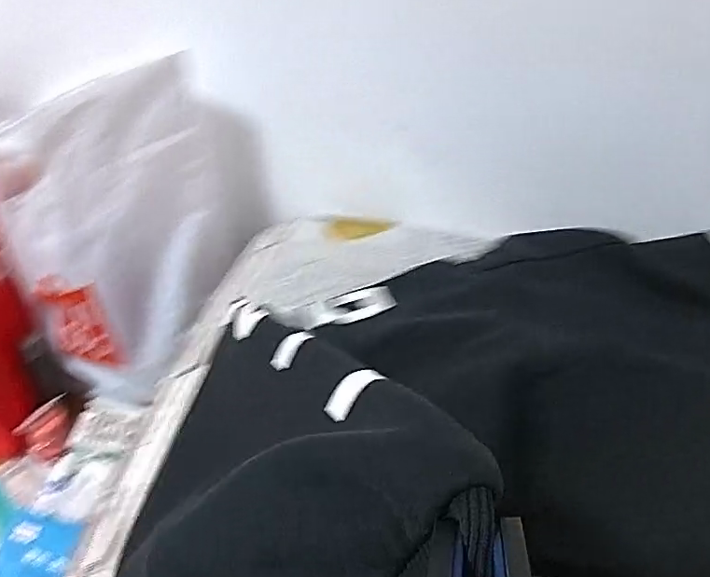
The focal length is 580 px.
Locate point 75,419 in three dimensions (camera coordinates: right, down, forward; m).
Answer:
(-0.279, 0.113, 0.503)

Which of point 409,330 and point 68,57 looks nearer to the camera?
point 409,330

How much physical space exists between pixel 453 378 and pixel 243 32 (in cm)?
36.1

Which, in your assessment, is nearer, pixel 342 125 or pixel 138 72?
pixel 138 72

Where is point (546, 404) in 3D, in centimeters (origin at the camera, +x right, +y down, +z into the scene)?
(10.3, 6.2, 29.2)

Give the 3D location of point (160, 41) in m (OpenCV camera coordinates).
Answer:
(-0.191, -0.235, 0.484)

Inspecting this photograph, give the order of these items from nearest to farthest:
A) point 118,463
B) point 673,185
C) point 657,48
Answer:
point 118,463 → point 657,48 → point 673,185

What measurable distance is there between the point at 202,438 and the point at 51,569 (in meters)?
0.228

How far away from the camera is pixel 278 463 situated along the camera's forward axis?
0.470ft

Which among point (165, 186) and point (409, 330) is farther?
point (165, 186)

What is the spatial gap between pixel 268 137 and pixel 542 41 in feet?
0.830

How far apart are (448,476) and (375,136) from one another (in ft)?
1.341

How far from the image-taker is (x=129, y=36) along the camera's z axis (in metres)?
0.486

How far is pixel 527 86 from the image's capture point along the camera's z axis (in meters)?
0.435

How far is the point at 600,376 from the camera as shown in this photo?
0.305 metres

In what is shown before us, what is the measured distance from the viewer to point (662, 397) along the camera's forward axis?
0.295 metres

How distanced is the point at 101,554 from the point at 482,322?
0.243 m

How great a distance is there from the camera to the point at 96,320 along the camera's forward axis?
0.470 metres

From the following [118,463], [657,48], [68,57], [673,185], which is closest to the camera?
[118,463]

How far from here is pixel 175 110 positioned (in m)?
0.437

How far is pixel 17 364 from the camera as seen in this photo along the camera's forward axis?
49.2 cm

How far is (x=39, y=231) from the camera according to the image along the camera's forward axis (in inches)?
16.93

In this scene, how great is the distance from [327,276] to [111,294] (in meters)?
0.193
